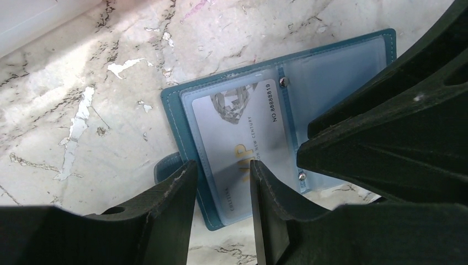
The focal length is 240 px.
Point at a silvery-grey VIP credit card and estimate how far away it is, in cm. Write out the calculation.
Pixel: (239, 126)
Edges: (201, 163), (287, 142)
Span in pixels = √((287 - 201)² + (163 - 142)²) = 89 px
Actual span ≈ 5.9 cm
Depth = focal length · actual span / span in pixels = 240 · 5.9 / 89 = 15.9 cm
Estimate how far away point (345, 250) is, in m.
0.033
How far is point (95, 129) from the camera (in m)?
0.143
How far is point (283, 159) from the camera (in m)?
0.166
